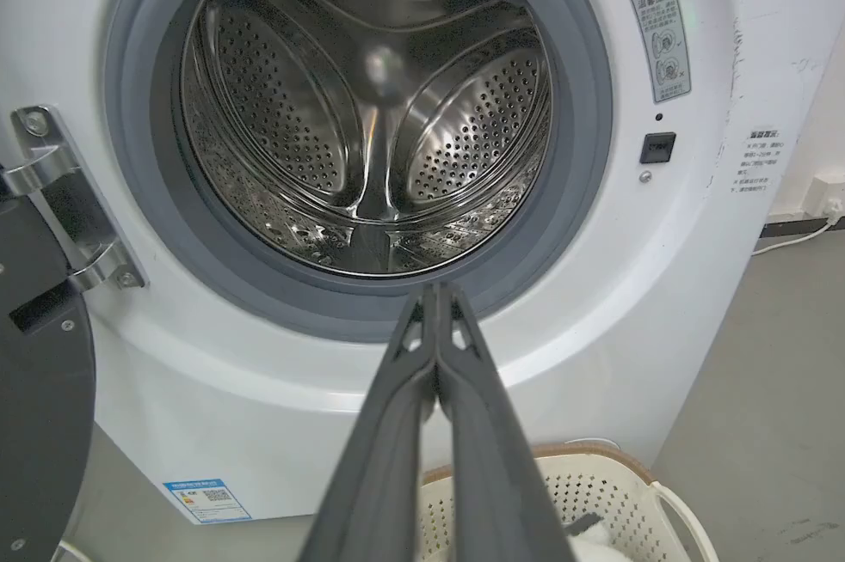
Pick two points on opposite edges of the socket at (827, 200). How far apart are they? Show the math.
Physical span ≈ 11.0 cm
Endpoints: (820, 217), (841, 171)
Span in pixels = √((841 − 820)² + (217 − 171)²) = 51 px
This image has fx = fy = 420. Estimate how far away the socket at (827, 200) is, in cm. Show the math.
Distance from the camera = focal length × physical span ÷ span in pixels = 420 × 11.0 ÷ 51 = 90.6 cm
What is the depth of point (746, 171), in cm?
29.4
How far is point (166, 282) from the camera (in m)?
0.335
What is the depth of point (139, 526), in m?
0.567
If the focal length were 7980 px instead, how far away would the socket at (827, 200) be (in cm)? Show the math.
Distance from the camera = focal length × physical span ÷ span in pixels = 7980 × 11.0 ÷ 51 = 1721.2 cm
